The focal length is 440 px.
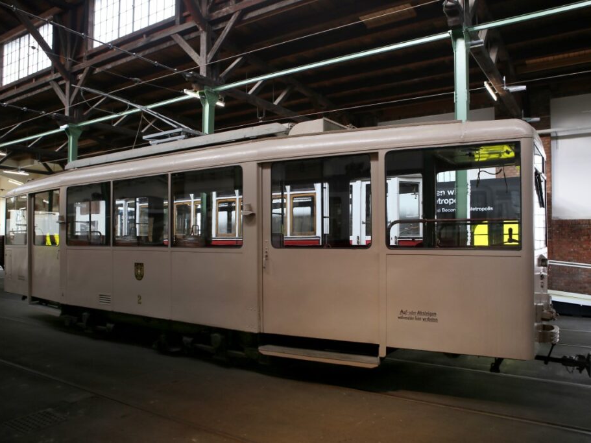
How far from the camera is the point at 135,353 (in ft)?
21.2

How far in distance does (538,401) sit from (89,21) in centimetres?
1612

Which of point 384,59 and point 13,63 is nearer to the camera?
point 384,59

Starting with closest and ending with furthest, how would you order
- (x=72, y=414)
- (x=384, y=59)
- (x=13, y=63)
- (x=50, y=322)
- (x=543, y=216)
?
(x=72, y=414)
(x=543, y=216)
(x=50, y=322)
(x=384, y=59)
(x=13, y=63)

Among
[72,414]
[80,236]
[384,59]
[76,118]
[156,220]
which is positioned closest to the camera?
[72,414]

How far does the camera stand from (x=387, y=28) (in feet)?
35.0

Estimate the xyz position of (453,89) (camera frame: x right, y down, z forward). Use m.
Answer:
(5.05, -4.22, 14.03)

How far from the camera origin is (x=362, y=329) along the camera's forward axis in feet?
14.8

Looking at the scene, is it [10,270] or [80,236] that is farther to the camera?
[10,270]

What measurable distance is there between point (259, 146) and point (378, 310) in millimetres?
2333

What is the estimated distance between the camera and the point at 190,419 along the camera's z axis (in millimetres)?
4064

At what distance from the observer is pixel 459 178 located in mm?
4292

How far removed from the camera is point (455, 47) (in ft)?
26.2

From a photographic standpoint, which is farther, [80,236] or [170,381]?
[80,236]

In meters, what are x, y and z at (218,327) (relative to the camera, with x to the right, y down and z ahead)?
(-0.95, 1.32, 5.47)

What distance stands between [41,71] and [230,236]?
14304 millimetres

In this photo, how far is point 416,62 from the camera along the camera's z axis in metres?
12.1

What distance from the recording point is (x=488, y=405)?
14.3ft

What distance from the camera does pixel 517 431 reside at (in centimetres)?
373

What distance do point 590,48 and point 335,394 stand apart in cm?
1150

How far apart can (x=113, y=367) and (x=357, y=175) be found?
13.2 feet

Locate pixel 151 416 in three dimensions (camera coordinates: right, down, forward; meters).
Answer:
(-1.36, 1.83, 4.14)

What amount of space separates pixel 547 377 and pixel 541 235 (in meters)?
1.92
